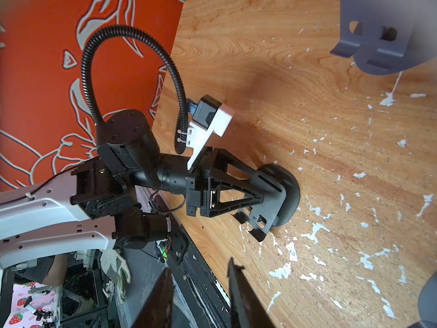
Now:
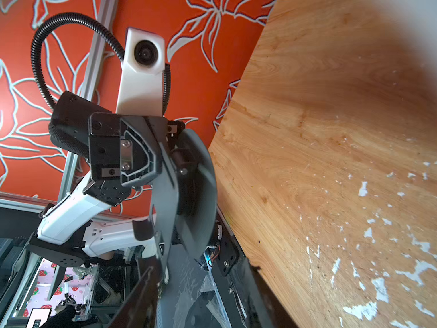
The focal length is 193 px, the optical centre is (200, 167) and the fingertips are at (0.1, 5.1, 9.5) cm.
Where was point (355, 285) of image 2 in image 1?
[275, 252]
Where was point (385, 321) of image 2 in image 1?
[296, 277]
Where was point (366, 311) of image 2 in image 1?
[284, 271]
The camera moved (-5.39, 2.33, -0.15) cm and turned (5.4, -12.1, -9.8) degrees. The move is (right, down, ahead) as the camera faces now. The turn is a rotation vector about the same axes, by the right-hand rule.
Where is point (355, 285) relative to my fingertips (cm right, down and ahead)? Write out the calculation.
In image 1: (275, 252)
Lens distortion: small
Without the rotation = (275, 252) rotated by (-5.4, 12.1, 9.8) degrees = (312, 303)
Disparity in x = 312 - 355 = -43 px
Pixels from centre = 312 - 200 = 112 px
Depth = (focal length * move right - pixels from centre * move ahead) / disparity = (193 * (-5.39) - 112 * (-0.15)) / (-43) = (-1040.27 - (-16.8)) / (-43) = -1023.47 / (-43) = 23.8 cm
Right of the camera: about 19.2 cm
Down from the camera: about 13.7 cm
From the fingertips = (right, down, depth) - fingertips = (19.2, 13.7, 23.8) - (0.1, 5.1, 9.5) = (19.1, 8.6, 14.3) cm
If I closed now, would that point be between the fingertips? no
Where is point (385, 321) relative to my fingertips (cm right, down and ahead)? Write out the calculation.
In image 1: (296, 277)
Lens distortion: small
Without the rotation = (296, 277) rotated by (-5.4, 12.1, 9.8) degrees = (335, 343)
Disparity in x = 335 - 385 = -50 px
Pixels from centre = 335 - 200 = 135 px
Depth = (focal length * move right - pixels from centre * move ahead) / disparity = (193 * (-5.39) - 135 * (-0.15)) / (-50) = (-1040.27 - (-20.25)) / (-50) = -1020.02 / (-50) = 20.4 cm
Right of the camera: about 19.6 cm
Down from the camera: about 15.2 cm
From the fingertips = (right, down, depth) - fingertips = (19.6, 15.2, 20.4) - (0.1, 5.1, 9.5) = (19.5, 10.1, 10.9) cm
If I closed now, would that point be between the fingertips? no
